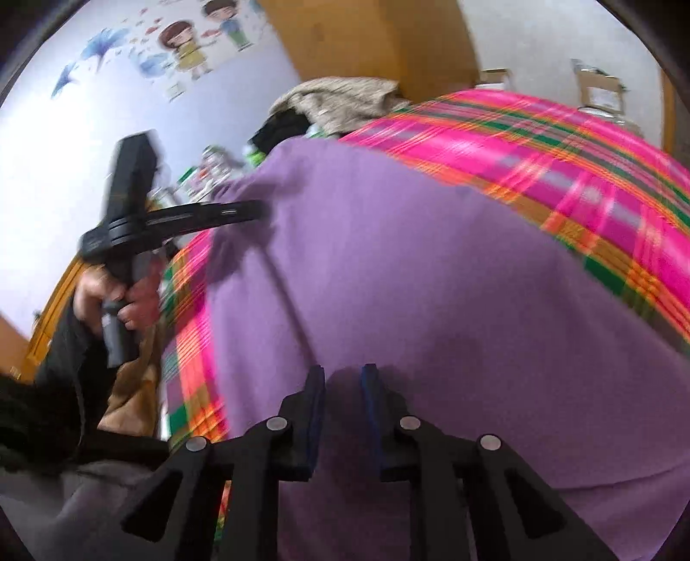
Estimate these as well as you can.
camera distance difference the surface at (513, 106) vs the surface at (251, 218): 4.3 centimeters
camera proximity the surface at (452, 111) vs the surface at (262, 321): the surface at (262, 321)
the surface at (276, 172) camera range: 29.7 centimeters
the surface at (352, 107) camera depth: 71.3 centimeters
